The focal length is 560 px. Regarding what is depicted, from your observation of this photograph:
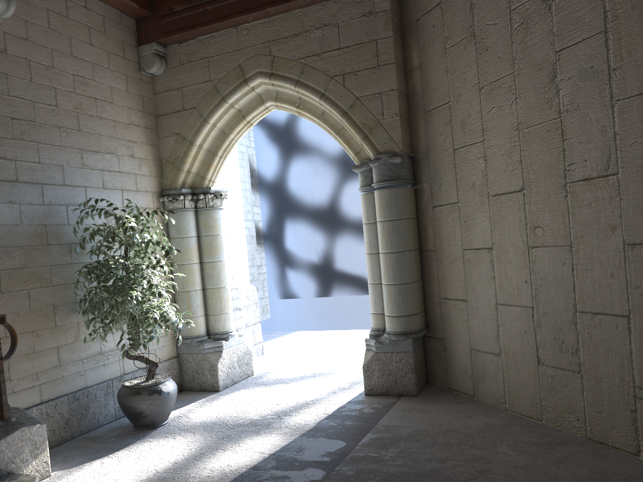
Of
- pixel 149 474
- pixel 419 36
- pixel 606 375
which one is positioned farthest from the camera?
pixel 419 36

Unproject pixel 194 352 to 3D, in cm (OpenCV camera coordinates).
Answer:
(-108, 73, 475)

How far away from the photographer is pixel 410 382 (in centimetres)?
402

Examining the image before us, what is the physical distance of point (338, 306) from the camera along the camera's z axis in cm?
1085

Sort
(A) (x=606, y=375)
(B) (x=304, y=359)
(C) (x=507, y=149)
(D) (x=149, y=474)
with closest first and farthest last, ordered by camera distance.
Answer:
(A) (x=606, y=375)
(D) (x=149, y=474)
(C) (x=507, y=149)
(B) (x=304, y=359)

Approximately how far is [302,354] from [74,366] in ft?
8.77

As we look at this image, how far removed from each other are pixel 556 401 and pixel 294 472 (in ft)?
4.95

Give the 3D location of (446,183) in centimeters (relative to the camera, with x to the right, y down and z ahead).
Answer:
(87, -58, 387)

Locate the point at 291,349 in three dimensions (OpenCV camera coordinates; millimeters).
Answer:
(-342, 944, 6374)

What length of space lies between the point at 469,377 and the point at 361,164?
175 centimetres

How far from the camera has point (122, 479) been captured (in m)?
2.96

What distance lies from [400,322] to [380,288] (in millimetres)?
337

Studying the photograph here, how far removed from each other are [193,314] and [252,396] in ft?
2.94

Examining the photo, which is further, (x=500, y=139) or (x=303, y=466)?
(x=500, y=139)

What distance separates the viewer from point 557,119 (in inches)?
115

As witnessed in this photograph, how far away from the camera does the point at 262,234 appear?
6573 millimetres

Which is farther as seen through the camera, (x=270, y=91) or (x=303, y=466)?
(x=270, y=91)

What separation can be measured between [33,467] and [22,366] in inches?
28.0

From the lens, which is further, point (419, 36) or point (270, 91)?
point (270, 91)

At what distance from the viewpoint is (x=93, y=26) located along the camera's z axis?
165 inches

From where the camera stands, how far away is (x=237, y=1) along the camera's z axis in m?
4.25

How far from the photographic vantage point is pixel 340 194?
6155 millimetres

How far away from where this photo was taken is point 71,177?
3898mm
